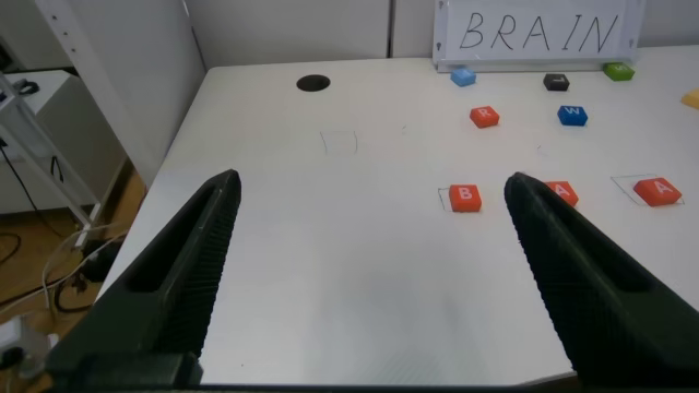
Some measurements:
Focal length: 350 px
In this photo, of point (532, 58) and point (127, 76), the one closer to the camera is point (127, 76).
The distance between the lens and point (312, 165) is 46.5 cm.
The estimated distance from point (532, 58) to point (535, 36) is 3.6 cm.
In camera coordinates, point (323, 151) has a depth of 48.4 cm.
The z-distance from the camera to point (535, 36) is 60.4 cm.
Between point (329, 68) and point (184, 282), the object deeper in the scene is point (329, 68).
